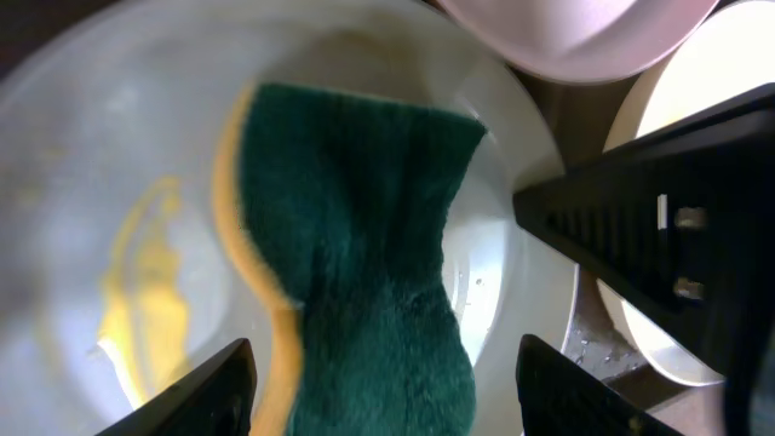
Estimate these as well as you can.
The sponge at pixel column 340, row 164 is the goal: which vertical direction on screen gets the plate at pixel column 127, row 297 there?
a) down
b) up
b

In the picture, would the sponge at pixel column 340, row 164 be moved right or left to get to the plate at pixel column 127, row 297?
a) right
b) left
b

